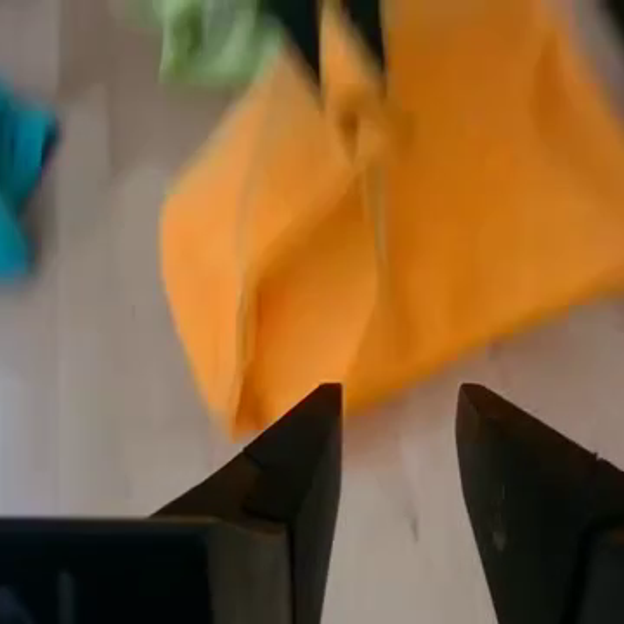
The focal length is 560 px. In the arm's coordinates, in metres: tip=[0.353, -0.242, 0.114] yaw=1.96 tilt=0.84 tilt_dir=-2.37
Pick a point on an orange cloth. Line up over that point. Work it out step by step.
Orange cloth: pixel (397, 226)
Spot straight below the gripper: (502, 486)
Gap right in the image ≈ -0.031 m
Gap up in the image ≈ 0.110 m
Image right, in the arm's axes = (cos(yaw), sin(yaw)) = (cos(1.96), sin(1.96)) = (-0.379, 0.925)
Image up, in the arm's axes = (-sin(yaw), cos(yaw)) = (-0.925, -0.379)
Move = gap right × image right + gap up × image up = -0.031 × (-0.379, 0.925) + 0.110 × (-0.925, -0.379) = (-0.090, -0.070) m
Target = tip + move = (0.353, -0.242) + (-0.090, -0.070) = (0.263, -0.312) m
Distance to move = √((-0.090)² + (-0.070)²) = 0.114 m
Lined up before the move (within 0.02 m)? 0.114 ≥ 0.02, so no
